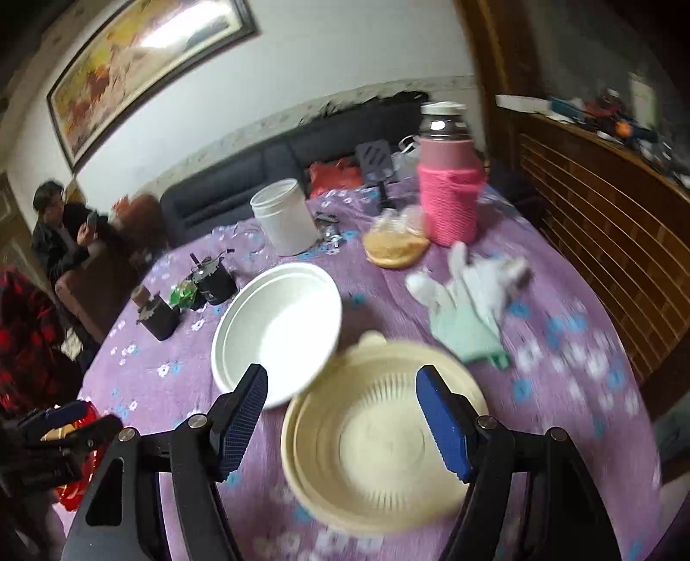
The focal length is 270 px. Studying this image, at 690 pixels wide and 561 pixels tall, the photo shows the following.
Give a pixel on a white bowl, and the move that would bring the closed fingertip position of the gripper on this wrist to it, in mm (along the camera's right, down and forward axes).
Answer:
[276,332], offset (-75, 3, 166)

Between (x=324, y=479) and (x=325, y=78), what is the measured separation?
169.0 cm

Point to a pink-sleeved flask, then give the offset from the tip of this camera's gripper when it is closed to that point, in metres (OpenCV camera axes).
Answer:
[448,190], offset (0.124, -0.162, 0.143)

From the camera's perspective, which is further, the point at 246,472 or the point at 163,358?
the point at 163,358

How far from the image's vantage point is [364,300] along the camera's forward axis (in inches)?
12.18

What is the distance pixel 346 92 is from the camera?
1180 mm

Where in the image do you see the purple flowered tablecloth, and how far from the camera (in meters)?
[560, 327], 0.194 meters

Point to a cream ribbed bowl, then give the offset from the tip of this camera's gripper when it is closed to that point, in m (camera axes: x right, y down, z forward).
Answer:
(380, 436), offset (0.032, 0.079, 0.069)

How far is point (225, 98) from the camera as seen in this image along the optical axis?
3.764 feet

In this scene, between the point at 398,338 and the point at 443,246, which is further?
the point at 443,246

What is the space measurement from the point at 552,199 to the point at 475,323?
3.085 ft

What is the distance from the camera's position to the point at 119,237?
1153 mm

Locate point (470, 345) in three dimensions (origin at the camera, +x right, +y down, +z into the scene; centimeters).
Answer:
(11.6, 4.3, 21.4)

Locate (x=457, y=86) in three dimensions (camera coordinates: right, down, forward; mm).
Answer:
(703, -1273, 1093)

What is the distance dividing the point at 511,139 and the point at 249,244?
125.5 centimetres

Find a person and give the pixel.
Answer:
(60, 233)

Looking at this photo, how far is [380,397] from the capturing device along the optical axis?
0.221m

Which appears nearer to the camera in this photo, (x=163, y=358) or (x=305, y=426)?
(x=305, y=426)

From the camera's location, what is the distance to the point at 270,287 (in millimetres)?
292

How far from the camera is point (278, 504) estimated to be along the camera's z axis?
0.561 feet

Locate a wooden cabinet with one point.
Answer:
(604, 225)

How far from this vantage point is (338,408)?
21.4 cm

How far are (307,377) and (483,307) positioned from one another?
0.178 metres
